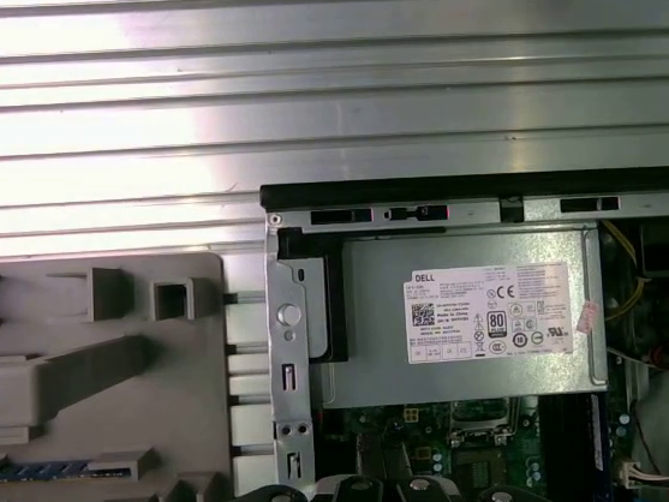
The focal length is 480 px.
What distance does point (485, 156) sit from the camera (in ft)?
1.252

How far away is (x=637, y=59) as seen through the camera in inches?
15.12

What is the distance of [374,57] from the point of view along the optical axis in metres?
0.388

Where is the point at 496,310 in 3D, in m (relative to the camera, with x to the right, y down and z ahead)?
(0.075, 0.028, 0.217)

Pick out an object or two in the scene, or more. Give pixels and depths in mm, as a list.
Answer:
- grey power supply (461, 320): 217 mm

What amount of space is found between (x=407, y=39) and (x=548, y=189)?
9.19 inches

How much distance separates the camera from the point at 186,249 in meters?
0.382

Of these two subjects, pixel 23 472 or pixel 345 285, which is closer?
pixel 345 285

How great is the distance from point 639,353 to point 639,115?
19.3 cm

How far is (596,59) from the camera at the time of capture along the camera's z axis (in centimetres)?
38.5

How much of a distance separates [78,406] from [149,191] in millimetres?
176

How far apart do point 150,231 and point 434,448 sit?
0.908 feet

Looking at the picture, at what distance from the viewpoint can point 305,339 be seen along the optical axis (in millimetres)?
204

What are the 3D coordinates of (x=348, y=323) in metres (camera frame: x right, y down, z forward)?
(0.007, 0.033, 0.217)

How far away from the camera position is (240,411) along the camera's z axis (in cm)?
37.2

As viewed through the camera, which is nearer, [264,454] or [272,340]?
[272,340]

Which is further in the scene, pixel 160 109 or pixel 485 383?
pixel 160 109

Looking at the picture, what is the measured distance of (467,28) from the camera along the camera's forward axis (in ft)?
1.272
